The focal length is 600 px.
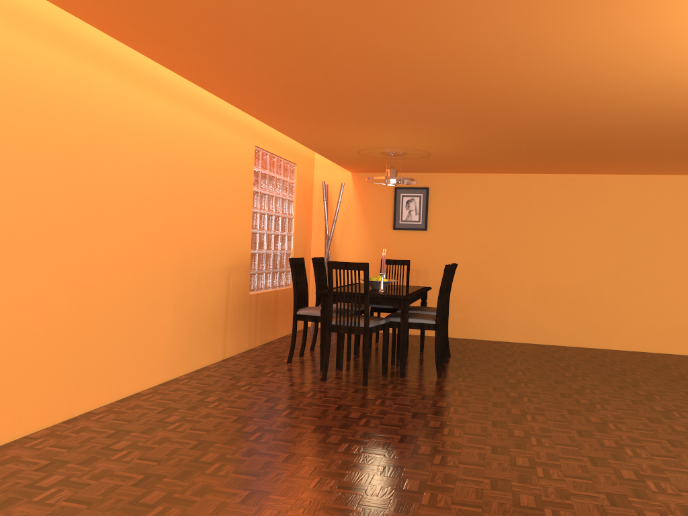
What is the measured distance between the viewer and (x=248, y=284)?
16.3 ft

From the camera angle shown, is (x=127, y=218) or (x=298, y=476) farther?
(x=127, y=218)

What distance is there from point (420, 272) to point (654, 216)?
2318mm

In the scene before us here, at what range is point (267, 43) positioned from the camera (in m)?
2.44

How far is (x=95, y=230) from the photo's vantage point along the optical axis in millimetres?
3043

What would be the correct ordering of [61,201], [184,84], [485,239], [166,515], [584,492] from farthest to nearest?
[485,239]
[184,84]
[61,201]
[584,492]
[166,515]

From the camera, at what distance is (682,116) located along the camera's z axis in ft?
11.1

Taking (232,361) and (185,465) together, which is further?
(232,361)

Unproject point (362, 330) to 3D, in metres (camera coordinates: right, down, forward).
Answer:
(0.12, 0.47, 3.90)

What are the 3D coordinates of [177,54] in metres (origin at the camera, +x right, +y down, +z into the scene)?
(-0.73, -0.90, 2.63)

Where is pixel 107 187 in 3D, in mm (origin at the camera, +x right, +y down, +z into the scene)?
(-1238, -371, 3122)

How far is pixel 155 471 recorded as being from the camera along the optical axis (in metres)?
2.29

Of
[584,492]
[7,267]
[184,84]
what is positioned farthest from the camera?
[184,84]

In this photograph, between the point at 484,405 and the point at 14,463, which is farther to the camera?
the point at 484,405

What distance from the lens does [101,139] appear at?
3.05 metres

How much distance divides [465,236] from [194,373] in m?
3.29

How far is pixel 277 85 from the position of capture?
3082 millimetres

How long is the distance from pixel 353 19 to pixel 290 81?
900 mm

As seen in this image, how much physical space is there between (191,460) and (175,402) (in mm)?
927

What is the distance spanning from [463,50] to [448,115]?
1.16 metres

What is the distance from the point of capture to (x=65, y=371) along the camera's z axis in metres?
2.87

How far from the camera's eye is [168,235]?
372 cm

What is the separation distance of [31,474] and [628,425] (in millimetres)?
2856
